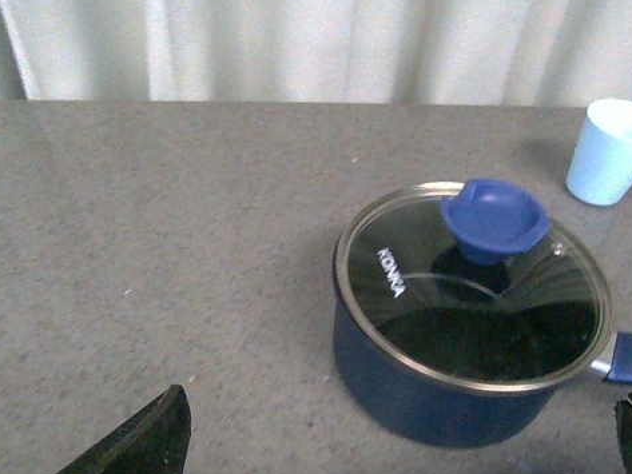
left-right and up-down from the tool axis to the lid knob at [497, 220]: Right 0.075 m, down 0.043 m.
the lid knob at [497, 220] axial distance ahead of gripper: 0.202 m.
